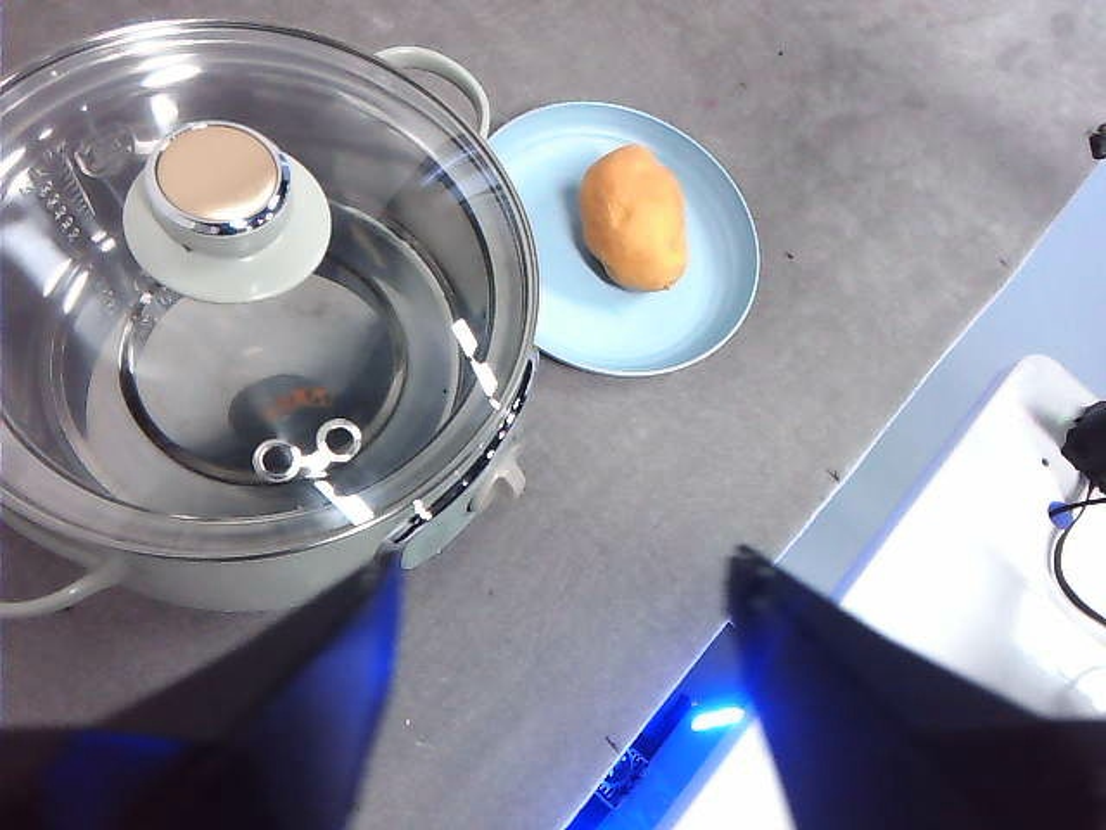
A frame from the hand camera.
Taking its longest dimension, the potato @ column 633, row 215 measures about 9.1 centimetres.
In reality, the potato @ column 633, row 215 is 6.4 centimetres wide.
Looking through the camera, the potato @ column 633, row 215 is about 47.1 centimetres away.
